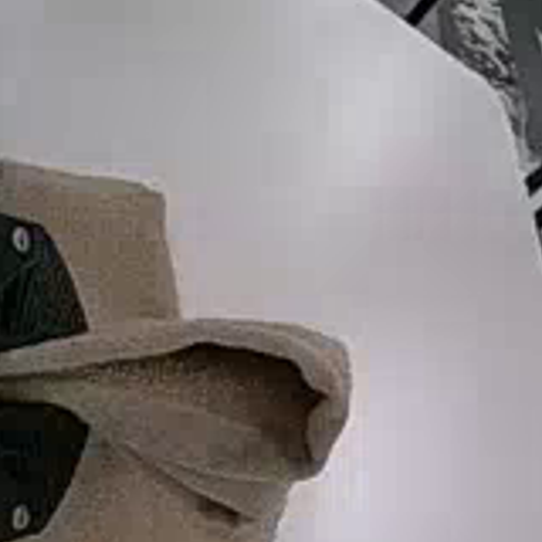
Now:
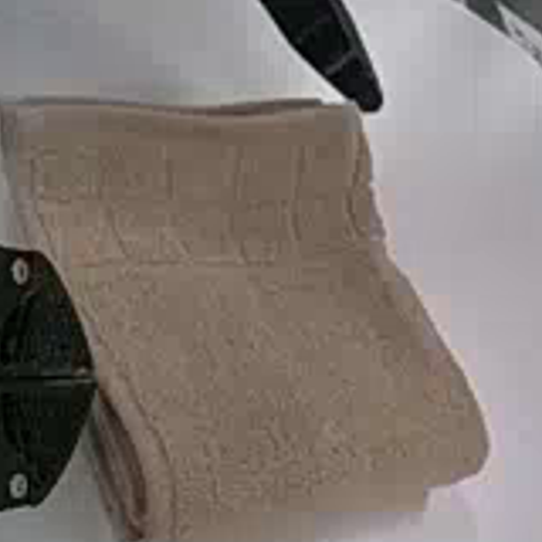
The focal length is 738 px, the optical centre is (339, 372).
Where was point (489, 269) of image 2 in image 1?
[356, 311]
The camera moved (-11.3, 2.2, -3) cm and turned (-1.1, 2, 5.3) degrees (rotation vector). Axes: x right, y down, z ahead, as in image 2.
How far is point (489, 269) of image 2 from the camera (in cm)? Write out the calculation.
In image 1: (356, 311)
Lens distortion: small
Corrected for the turn = (356, 311) rotated by (1.1, -2, -5.3) degrees = (324, 297)
Disparity in x = 324 - 489 = -165 px
Pixels from centre = 324 - 339 = -15 px
Depth = (focal length × move right - pixels from centre × move ahead) / disparity = (738 × (-11.3) - (-15) × (-3)) / (-165) = (-8339.4 - 45) / (-165) = -8384.4 / (-165) = 50.8 cm
